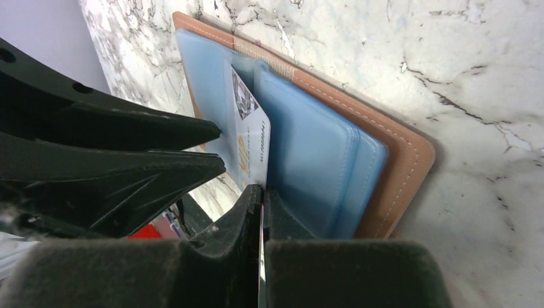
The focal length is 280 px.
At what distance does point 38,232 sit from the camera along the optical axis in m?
0.141

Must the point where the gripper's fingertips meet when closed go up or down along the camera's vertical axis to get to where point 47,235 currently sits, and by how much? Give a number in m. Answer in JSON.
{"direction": "down", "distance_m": 0.024}

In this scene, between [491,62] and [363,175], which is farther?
[363,175]

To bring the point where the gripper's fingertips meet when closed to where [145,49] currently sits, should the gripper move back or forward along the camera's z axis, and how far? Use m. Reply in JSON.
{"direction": "forward", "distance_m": 0.121}

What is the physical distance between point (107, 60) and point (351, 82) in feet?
1.655

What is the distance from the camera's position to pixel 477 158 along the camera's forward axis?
0.235ft

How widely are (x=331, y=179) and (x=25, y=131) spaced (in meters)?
0.155

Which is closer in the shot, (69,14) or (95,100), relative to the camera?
(95,100)

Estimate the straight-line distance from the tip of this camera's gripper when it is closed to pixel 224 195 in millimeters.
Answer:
100

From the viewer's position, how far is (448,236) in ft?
0.282

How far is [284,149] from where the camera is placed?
12.7cm

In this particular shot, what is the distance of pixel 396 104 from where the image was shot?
0.084 meters

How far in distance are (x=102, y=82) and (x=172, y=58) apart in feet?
1.588

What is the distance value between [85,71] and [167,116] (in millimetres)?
546

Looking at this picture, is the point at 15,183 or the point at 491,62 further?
the point at 15,183

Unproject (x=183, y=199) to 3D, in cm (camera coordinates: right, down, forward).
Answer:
(-12.4, 6.0, 38.2)

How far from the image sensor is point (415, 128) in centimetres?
8.2

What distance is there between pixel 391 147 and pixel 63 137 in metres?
0.172

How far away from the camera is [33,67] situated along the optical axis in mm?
140

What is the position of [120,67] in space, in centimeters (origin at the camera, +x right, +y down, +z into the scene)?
(-22.0, -12.7, 39.7)

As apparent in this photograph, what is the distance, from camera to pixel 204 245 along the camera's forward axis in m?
0.071

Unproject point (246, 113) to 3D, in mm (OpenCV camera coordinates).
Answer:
(-13, -21, 138)

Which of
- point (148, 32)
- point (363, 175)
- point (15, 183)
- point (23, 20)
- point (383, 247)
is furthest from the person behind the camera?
point (23, 20)

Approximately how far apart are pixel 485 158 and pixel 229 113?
121 mm

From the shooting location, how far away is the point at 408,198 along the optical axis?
8.7 cm

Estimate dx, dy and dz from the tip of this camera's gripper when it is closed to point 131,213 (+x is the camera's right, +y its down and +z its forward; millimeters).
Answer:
(-82, 17, 20)

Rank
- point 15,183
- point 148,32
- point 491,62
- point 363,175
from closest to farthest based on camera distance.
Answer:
point 491,62 → point 363,175 → point 15,183 → point 148,32
